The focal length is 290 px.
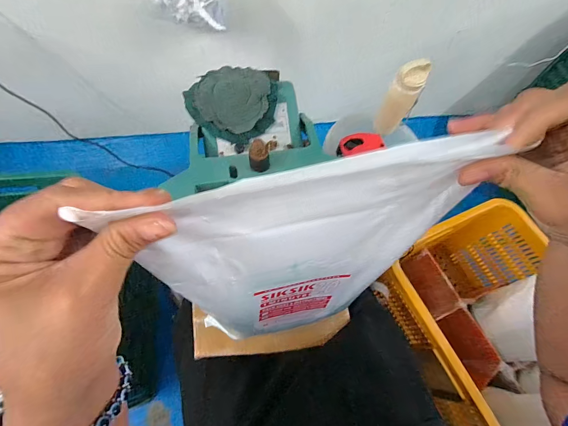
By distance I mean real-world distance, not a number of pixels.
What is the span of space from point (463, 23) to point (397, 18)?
0.229 meters

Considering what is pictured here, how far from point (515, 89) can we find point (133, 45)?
145.2 cm

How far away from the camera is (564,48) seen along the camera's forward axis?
1038 mm

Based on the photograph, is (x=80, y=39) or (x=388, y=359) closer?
(x=388, y=359)

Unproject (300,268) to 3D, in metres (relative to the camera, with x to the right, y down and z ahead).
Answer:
(0.014, 0.047, 0.246)

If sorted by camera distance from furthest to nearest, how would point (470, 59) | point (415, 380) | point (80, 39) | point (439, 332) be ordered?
1. point (470, 59)
2. point (80, 39)
3. point (439, 332)
4. point (415, 380)

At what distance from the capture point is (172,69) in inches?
45.26

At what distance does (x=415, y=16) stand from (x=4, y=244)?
4.244ft

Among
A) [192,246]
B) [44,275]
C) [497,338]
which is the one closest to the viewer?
[44,275]

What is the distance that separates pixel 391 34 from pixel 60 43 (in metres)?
1.149

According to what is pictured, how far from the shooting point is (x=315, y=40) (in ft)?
3.723

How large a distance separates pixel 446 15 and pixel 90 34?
1211 millimetres

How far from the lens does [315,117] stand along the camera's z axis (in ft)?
4.384

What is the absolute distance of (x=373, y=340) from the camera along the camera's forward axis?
51.4 cm

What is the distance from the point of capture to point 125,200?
0.131 meters

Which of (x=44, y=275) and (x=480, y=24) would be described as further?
(x=480, y=24)

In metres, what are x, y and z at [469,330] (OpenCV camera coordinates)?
(0.443, 0.279, 0.695)

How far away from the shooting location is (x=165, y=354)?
0.968m

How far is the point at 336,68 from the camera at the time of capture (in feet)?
3.951

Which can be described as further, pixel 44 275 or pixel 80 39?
pixel 80 39

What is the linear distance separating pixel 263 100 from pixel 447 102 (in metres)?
1.042

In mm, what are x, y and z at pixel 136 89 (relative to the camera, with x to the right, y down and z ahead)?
(-602, -504, 1191)

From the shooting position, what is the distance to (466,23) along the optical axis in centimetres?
102.7
